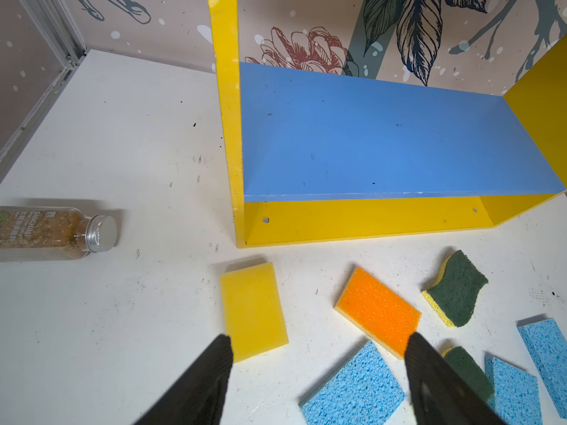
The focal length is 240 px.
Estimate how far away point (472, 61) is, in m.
0.563
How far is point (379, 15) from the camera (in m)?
0.478
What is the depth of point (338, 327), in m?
0.344
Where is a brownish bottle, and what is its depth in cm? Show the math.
Location: (41, 234)
Endpoints: (47, 207), (47, 260)
Size in the image = 260 - 207 = 53 px
Actual size: about 5.8 cm
Distance = focal length * actual size / size in the image = 240 * 5.8 / 53 = 26.3 cm
